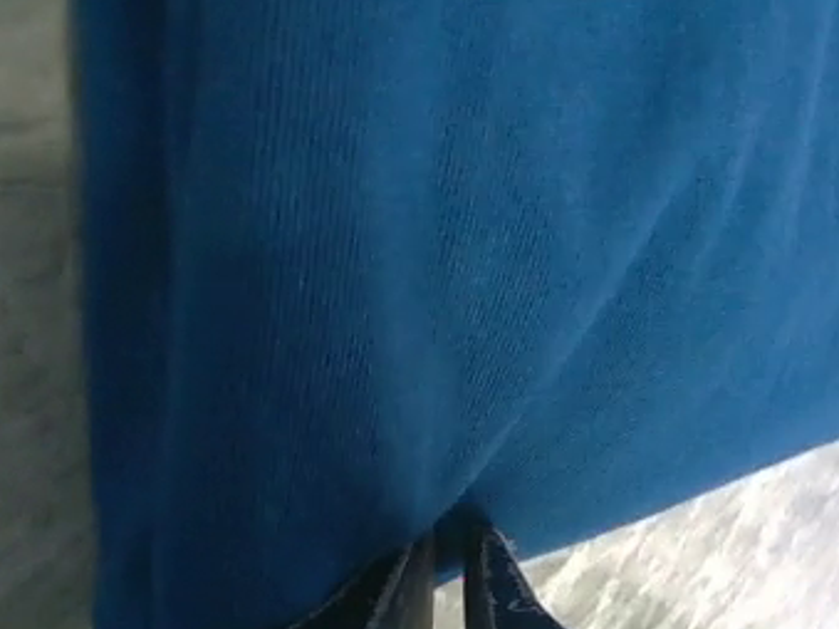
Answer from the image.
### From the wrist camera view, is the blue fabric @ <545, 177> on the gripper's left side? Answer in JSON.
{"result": false}

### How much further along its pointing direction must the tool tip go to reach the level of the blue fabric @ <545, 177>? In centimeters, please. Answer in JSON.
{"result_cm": 2}

